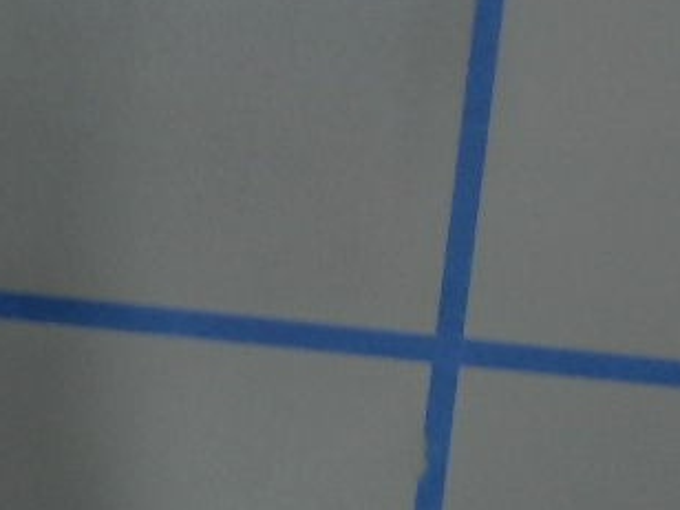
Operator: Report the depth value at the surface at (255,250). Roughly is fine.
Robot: 36 cm
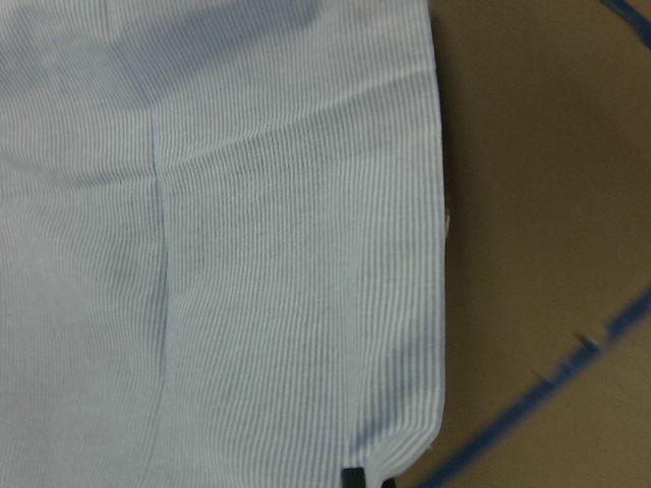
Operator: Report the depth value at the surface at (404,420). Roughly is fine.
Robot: 19 cm
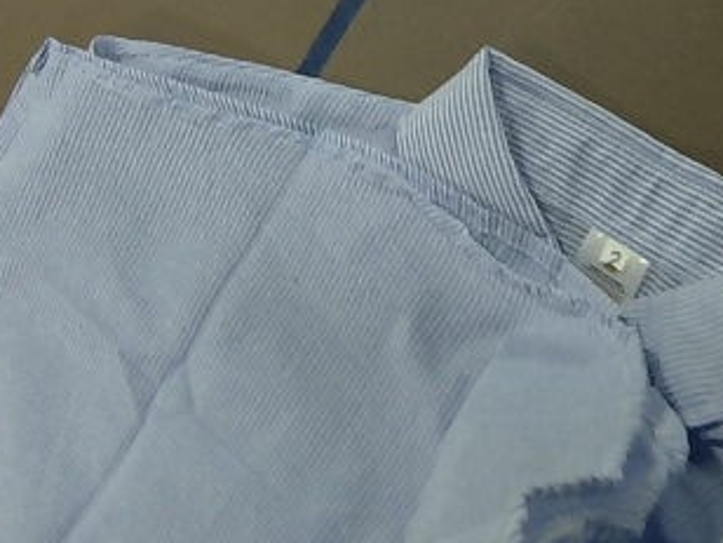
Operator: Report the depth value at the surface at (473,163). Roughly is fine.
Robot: 39 cm
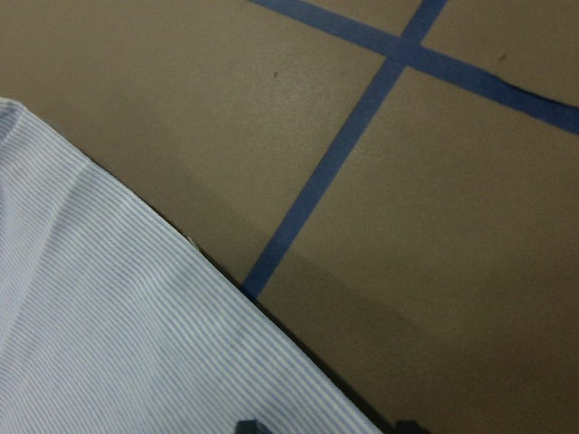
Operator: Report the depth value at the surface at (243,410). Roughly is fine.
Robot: 17 cm
